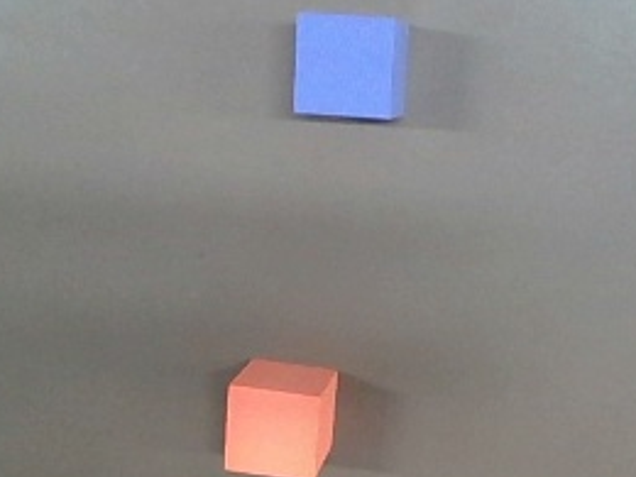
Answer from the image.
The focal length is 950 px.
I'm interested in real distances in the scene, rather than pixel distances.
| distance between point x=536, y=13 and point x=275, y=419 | 314 mm |
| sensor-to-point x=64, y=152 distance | 696 mm |
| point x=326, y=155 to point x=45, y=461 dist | 323 mm |
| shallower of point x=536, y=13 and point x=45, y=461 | point x=536, y=13 |
